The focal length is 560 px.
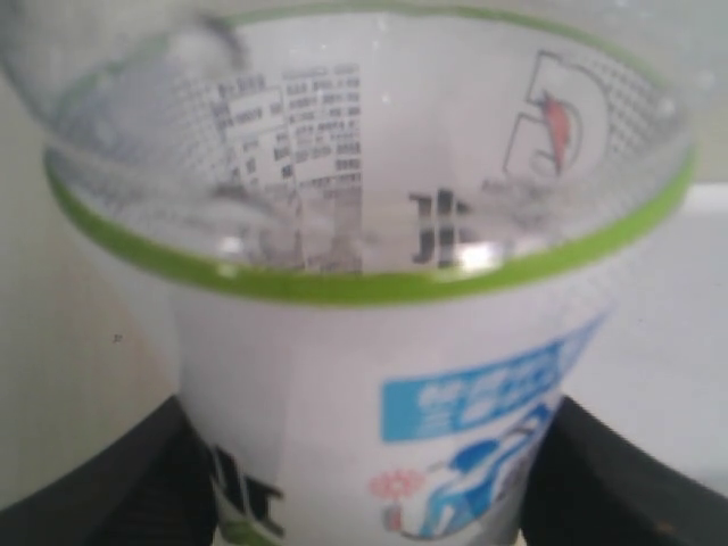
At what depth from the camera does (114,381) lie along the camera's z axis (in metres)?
0.232

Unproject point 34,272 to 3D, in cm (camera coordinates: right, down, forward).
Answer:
(-16.1, 1.3, 27.8)

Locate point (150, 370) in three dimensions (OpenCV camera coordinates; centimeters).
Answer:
(-8.8, 5.2, 23.6)

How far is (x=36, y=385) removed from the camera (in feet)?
0.760

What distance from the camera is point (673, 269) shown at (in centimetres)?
26.9

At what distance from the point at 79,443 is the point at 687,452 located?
223 mm

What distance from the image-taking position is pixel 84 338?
0.248 metres

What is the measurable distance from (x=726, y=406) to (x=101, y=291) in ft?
0.885

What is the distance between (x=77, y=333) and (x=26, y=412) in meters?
0.039

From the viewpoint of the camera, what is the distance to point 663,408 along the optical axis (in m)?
0.214

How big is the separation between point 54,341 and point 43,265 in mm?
53

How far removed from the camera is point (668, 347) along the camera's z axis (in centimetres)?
23.5

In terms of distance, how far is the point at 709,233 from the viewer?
29.0 centimetres

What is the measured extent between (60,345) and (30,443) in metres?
0.045

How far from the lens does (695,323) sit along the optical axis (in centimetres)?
24.4

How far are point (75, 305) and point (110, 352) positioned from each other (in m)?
0.036

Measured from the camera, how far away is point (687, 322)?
0.245 metres

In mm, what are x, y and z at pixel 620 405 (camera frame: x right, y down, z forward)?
(98, 60, 215)
